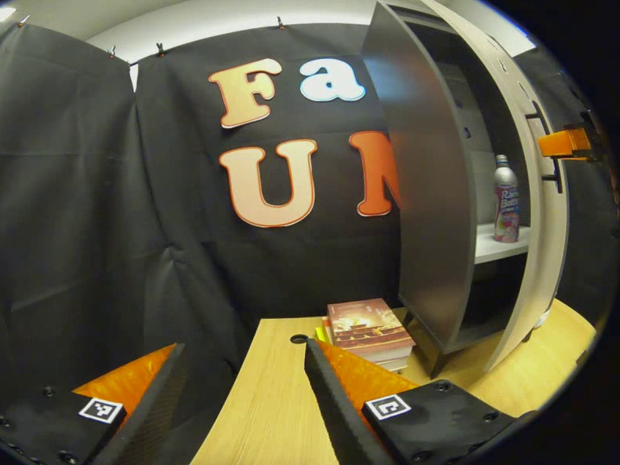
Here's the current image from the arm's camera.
What's the length of the vector from the surface at <106, 67> to the surface at <313, 311> (centimeters)? Answer in a sentence.
I'd say 138.4 centimeters.
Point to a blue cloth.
I can't spot any blue cloth.
what's the real distance the surface at <218, 84> to the surface at <437, 159>
Measure in centimeters. Answer in a sentence.
It's about 82.9 centimeters.
How far are the grey cabinet at <433, 206> and the surface at <412, 73> from each other (centimeters)? Tell me briefly.
31.7 centimeters or so.
